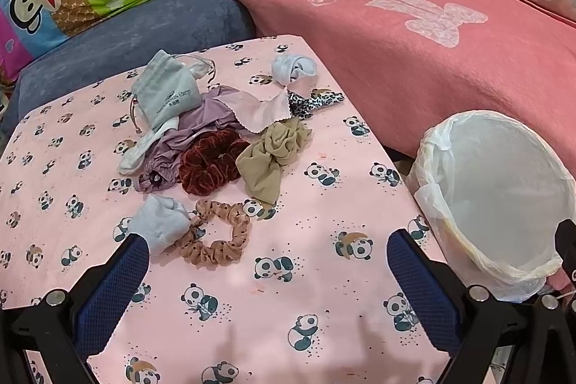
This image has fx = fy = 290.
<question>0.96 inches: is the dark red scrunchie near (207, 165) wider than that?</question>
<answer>Yes</answer>
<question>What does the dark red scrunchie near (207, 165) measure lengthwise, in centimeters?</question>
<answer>About 8.3 centimeters</answer>
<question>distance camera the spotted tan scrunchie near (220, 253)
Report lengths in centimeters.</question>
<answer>About 24.8 centimeters</answer>
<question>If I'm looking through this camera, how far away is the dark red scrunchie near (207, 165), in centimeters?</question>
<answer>About 30.9 centimeters</answer>
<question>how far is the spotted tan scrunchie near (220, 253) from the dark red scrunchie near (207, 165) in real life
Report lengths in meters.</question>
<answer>About 0.100 meters</answer>
